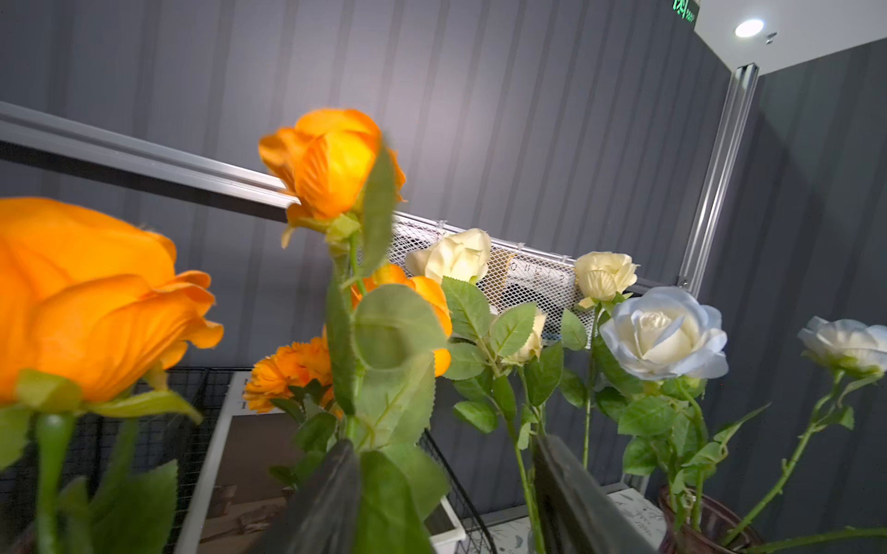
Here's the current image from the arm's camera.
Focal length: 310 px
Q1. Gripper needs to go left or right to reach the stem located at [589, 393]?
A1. Right

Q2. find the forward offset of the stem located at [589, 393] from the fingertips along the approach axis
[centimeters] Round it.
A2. 20 centimeters

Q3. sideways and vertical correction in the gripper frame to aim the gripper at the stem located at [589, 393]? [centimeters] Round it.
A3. Right: 17 centimeters and down: 18 centimeters

